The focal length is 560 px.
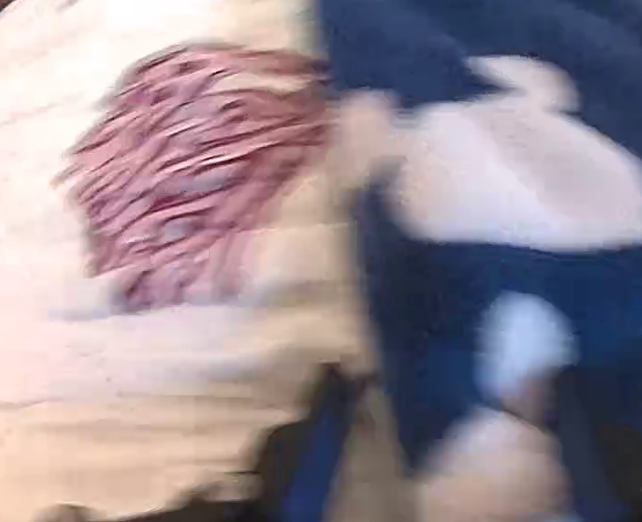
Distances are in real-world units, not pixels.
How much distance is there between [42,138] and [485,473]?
0.180 metres

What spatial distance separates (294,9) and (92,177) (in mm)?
99

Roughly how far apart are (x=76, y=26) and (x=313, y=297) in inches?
7.54

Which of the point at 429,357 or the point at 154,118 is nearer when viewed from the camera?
the point at 429,357

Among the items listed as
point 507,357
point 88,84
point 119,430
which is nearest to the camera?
point 507,357

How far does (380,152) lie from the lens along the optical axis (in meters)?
0.124

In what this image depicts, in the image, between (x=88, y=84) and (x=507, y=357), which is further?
(x=88, y=84)

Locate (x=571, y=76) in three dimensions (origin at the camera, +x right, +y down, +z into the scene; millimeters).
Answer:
(68, -52, 139)

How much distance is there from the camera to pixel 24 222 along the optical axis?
6.41 inches

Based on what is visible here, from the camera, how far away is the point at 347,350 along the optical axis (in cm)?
12.6

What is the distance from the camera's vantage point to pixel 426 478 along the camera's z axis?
3.80 inches

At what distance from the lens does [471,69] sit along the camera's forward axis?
14.0 centimetres

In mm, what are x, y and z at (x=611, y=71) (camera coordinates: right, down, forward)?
(81, -55, 139)

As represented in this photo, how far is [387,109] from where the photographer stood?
13.3cm

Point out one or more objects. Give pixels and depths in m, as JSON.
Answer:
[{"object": "bed", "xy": [44, 305], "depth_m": 0.144}]

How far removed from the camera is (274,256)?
0.140m

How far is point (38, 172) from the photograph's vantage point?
0.174 metres

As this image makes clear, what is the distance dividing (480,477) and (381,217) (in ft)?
0.180
